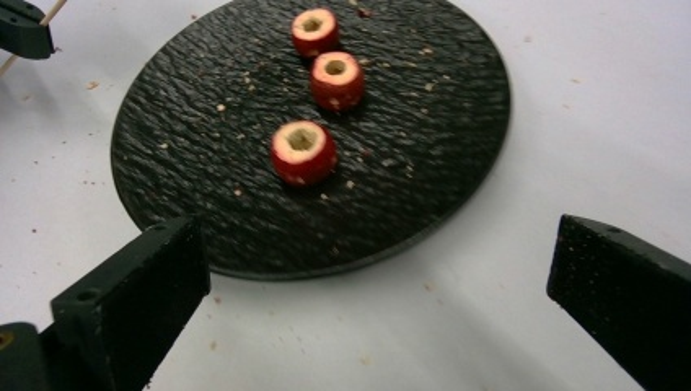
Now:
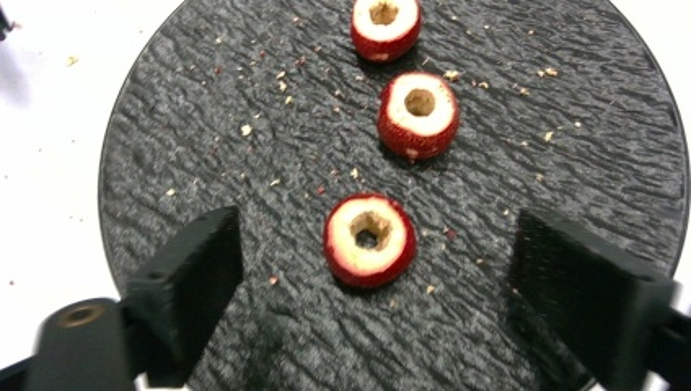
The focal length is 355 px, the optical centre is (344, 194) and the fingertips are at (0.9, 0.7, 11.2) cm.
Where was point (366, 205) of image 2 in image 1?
[298, 124]
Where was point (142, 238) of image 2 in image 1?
[141, 173]
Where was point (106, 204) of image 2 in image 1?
[116, 152]
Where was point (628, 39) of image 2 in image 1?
[471, 26]
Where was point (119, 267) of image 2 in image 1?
[125, 190]
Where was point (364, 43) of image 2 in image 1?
[300, 43]
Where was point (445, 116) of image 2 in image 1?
[352, 72]
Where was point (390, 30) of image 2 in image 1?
[316, 33]
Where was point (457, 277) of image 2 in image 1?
[371, 176]
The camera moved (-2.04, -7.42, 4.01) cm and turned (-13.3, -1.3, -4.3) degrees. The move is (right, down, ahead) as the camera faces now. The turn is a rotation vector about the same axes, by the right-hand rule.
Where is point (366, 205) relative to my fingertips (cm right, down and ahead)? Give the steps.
Same point in image 1: (298, 124)
Lens distortion: small
Corrected for the turn = (298, 124) rotated by (13.3, 1.3, 4.3) degrees = (312, 30)
Disparity in y = 30 - 205 = -175 px
Pixels from centre = 30 - 194 = -164 px
Depth = (focal length * move down - pixels from centre * move ahead) / disparity = (355 * (-7.42) - (-164) * 4.01) / (-175) = (-2634.1 - (-657.64)) / (-175) = -1976.46 / (-175) = 11.3 cm
Right of the camera = (x - centre x) * depth / focal length = (366 - 344) * 11.3 / 355 = 0.7 cm
Down from the camera = (y - centre y) * depth / focal length = (205 - 194) * 11.3 / 355 = 0.4 cm
Offset = (right, down, depth) - fingertips = (0.7, 0.4, 11.3) - (0.9, 0.7, 11.2) = (-0.2, -0.3, 0.1) cm
Would closing now pinch that exact spot? yes
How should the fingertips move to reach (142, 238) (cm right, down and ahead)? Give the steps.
Same point in image 1: (141, 173)
Lens distortion: small
Corrected for the turn = (141, 173) rotated by (13.3, 1.3, 4.3) degrees = (148, 73)
Disparity in y = 73 - 238 = -165 px
Pixels from centre = 73 - 194 = -121 px
Depth = (focal length * move down - pixels from centre * move ahead) / disparity = (355 * (-7.42) - (-121) * 4.01) / (-165) = (-2634.1 - (-485.21)) / (-165) = -2148.89 / (-165) = 13.0 cm
Right of the camera = (x - centre x) * depth / focal length = (142 - 344) * 13.0 / 355 = -7.4 cm
Down from the camera = (y - centre y) * depth / focal length = (238 - 194) * 13.0 / 355 = 1.6 cm
Offset = (right, down, depth) - fingertips = (-7.4, 1.6, 13.0) - (0.9, 0.7, 11.2) = (-8.3, 0.9, 1.8) cm
Would closing now pinch that exact spot? no
